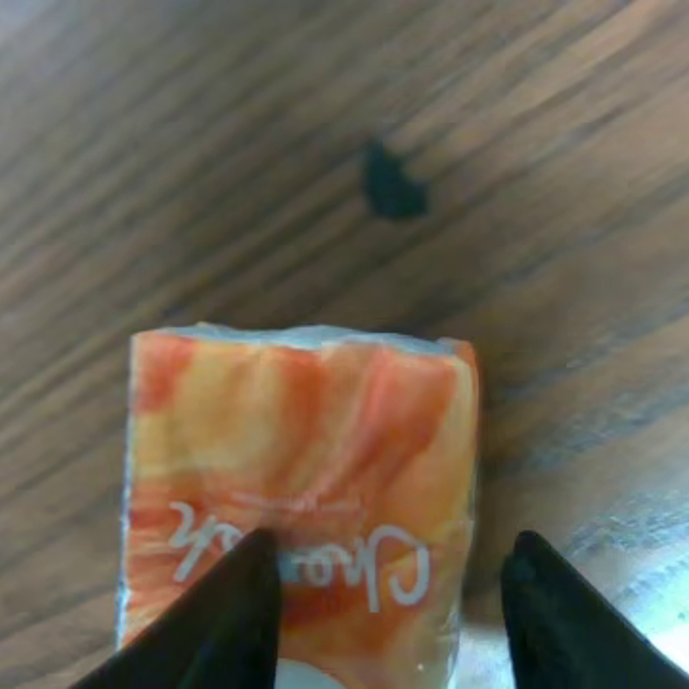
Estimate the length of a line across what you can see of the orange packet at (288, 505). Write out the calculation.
Actual span ≈ 5.0 cm
Edge pixels: (127, 498), (471, 515)
Span in the image = √((471 - 127)² + (515 - 498)²) = 344 px
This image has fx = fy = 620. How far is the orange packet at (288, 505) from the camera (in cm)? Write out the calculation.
Depth = focal length · actual span / span in the image = 620 · 5.0 / 344 = 9.0 cm
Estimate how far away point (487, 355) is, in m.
0.110
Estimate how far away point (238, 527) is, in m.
0.090
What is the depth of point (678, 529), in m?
0.105
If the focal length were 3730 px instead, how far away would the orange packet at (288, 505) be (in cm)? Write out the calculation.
Depth = focal length · actual span / span in the image = 3730 · 5.0 / 344 = 54.2 cm
